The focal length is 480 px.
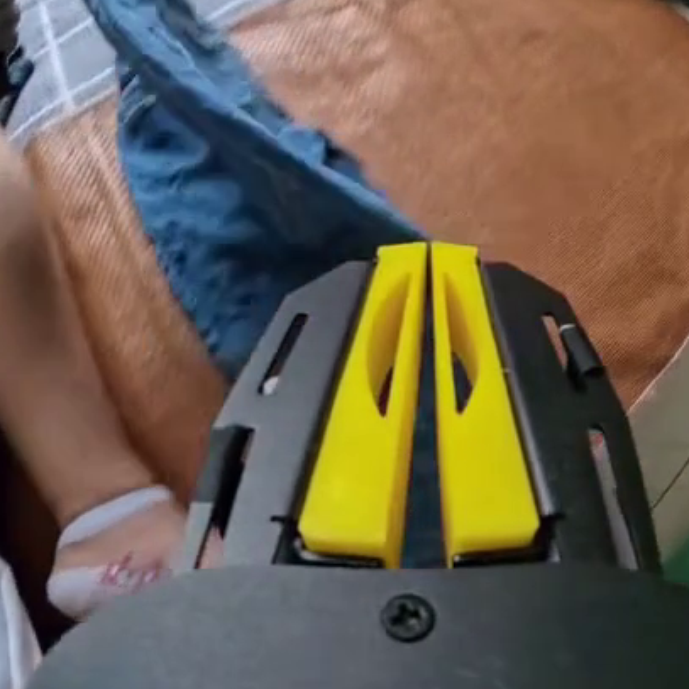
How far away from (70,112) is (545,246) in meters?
0.639

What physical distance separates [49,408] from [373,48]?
54.7 cm

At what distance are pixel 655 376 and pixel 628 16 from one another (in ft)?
1.814

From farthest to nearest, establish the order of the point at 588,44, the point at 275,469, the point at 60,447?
1. the point at 588,44
2. the point at 60,447
3. the point at 275,469

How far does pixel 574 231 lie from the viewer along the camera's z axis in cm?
43.1

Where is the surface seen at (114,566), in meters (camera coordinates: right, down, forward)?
(-0.180, 0.171, 0.335)

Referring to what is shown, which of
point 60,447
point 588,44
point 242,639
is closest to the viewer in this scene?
point 242,639

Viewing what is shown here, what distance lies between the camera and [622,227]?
1.399ft

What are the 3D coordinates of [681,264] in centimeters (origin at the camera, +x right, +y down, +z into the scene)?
(34.8, -7.4, 40.8)

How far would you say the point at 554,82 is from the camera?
0.492 m

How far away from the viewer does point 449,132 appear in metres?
0.486

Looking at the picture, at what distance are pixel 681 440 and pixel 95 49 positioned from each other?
1.299m

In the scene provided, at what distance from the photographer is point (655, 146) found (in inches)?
17.67

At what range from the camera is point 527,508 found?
6.5 centimetres

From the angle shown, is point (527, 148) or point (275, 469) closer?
point (275, 469)

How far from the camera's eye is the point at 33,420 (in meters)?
0.379

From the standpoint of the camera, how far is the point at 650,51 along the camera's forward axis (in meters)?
0.487

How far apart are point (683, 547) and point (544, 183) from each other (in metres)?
0.770

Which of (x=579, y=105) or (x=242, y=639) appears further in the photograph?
(x=579, y=105)

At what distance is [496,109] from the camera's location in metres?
0.488

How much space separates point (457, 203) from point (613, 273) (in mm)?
174

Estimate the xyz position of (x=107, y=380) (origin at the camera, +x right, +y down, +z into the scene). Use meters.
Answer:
(-0.228, 0.039, 0.441)
